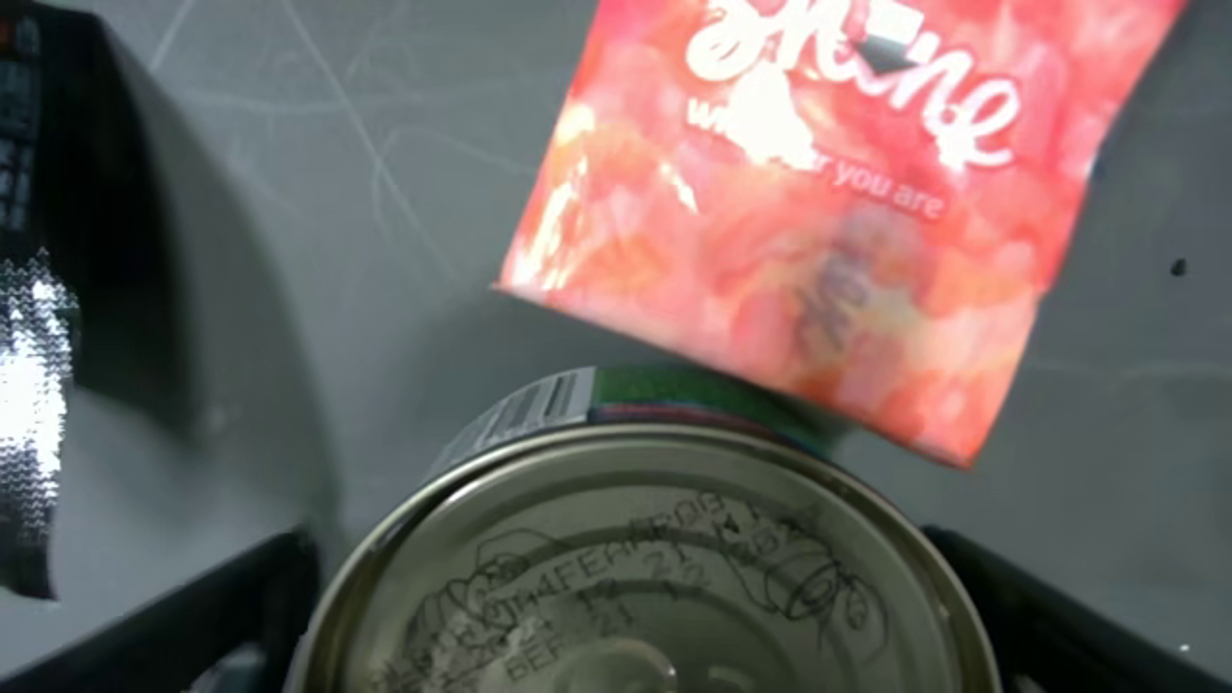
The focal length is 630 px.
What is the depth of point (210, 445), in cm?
9.9
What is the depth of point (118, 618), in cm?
10.4
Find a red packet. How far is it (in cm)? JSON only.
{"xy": [801, 208], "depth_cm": 5.7}
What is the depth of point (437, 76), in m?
0.089
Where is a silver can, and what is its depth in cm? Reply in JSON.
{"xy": [640, 551], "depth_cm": 6.5}
